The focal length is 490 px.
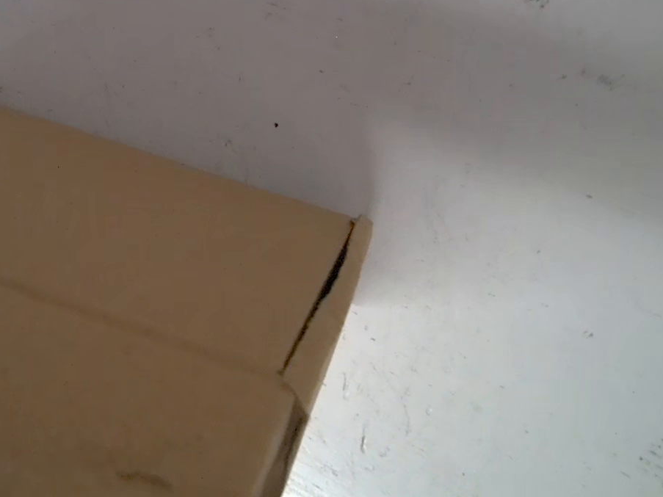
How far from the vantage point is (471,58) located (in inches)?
10.75

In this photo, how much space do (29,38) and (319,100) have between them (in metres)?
0.19

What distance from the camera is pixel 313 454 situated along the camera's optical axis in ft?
0.91

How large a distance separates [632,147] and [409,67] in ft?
0.37

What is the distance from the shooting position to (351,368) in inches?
10.85

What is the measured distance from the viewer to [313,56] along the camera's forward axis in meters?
0.28

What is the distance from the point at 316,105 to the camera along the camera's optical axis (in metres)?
0.28

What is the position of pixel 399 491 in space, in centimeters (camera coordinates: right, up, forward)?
(3.3, -12.1, 27.5)

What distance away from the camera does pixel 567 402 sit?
272 mm

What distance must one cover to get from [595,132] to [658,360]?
0.11 metres

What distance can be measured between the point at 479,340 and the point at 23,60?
308mm

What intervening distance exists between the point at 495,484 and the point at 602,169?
0.16 m

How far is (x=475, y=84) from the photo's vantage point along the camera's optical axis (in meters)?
0.27

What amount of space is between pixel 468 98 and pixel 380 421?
0.17 m

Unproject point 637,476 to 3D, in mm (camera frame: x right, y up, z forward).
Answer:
(144, -104, 271)

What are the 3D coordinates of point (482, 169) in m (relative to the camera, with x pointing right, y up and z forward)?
(0.074, 0.038, 0.273)

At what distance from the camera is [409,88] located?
0.27 metres

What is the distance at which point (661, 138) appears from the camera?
27.1 centimetres
